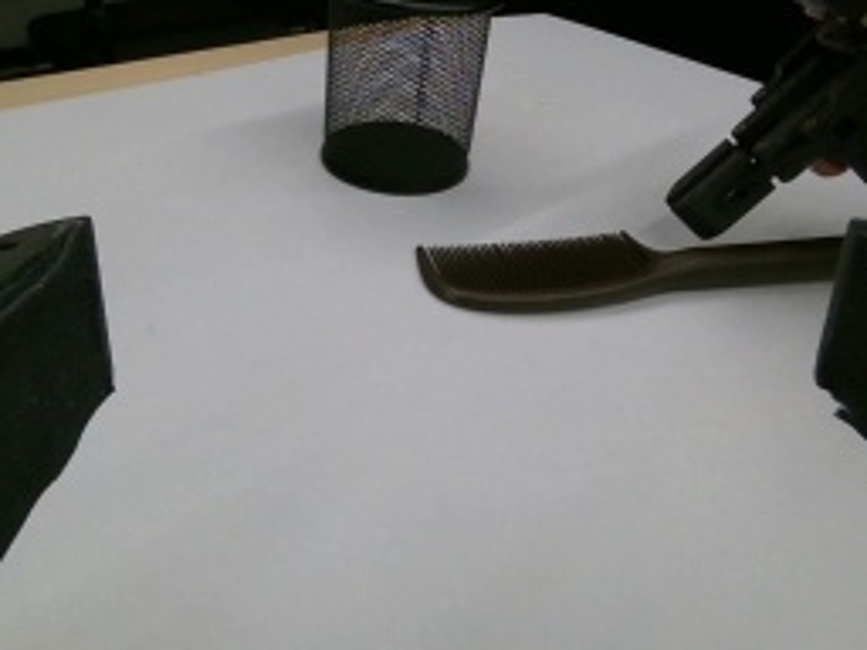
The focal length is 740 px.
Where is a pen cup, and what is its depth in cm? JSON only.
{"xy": [408, 11], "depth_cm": 33.0}
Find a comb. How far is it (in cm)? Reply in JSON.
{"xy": [594, 269], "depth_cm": 33.0}
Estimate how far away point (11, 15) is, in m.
1.581
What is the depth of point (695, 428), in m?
0.261
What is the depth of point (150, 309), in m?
0.283
